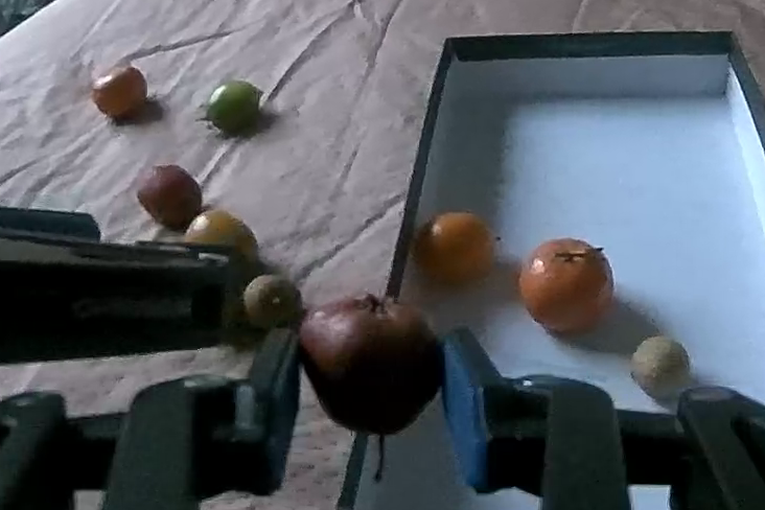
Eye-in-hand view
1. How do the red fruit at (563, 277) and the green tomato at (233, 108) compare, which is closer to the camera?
red fruit
